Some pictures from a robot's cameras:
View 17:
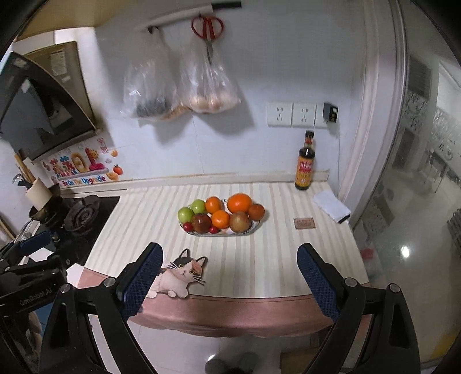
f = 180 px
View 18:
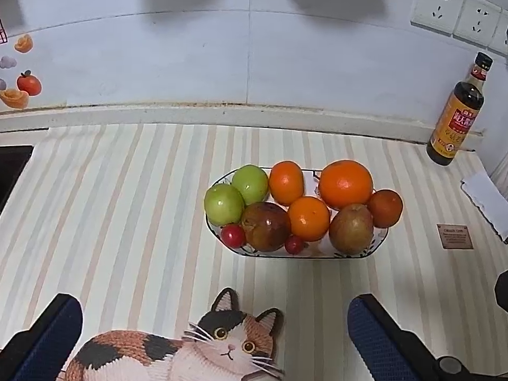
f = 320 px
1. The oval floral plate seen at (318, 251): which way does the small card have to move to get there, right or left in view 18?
left
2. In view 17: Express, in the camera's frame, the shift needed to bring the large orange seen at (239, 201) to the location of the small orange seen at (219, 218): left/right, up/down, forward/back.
left 61 mm / down 53 mm / back 17 mm
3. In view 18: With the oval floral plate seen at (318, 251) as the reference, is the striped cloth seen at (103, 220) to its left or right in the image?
left
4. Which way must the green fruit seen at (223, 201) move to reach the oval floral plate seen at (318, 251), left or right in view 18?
right
